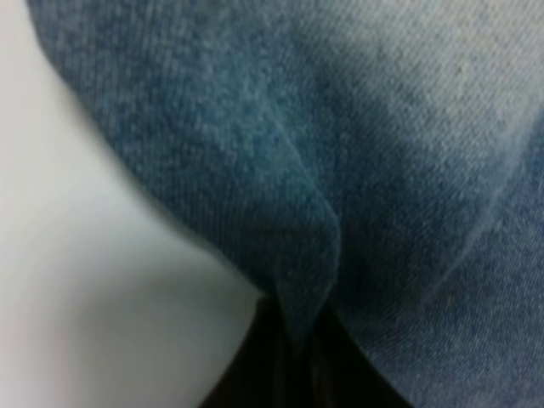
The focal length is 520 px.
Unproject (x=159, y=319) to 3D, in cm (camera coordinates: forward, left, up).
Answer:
(11.5, 2.5, -2.5)

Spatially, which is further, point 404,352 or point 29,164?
point 404,352

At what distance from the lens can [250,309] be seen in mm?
118

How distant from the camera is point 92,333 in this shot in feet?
0.37

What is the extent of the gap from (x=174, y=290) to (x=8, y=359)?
3.8 centimetres

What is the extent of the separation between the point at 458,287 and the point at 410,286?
0.01 meters

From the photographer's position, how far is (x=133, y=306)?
0.11 meters

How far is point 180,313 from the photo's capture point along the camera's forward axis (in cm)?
11.6

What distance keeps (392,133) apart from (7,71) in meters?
0.07

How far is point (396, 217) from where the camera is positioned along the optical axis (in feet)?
0.37

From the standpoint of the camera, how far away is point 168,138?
9.8cm

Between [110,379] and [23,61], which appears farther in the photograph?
[110,379]

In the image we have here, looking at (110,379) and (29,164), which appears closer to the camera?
(29,164)

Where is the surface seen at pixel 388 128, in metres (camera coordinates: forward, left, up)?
(0.107, -0.023, 0.016)

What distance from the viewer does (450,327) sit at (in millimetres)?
122

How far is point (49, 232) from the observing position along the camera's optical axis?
0.335 feet

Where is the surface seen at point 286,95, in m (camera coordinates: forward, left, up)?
(0.106, -0.002, 0.022)

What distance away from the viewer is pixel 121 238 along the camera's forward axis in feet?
0.35

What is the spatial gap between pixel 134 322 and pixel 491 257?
0.08m

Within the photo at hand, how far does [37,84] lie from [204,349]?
6.7cm

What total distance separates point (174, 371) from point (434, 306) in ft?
0.20
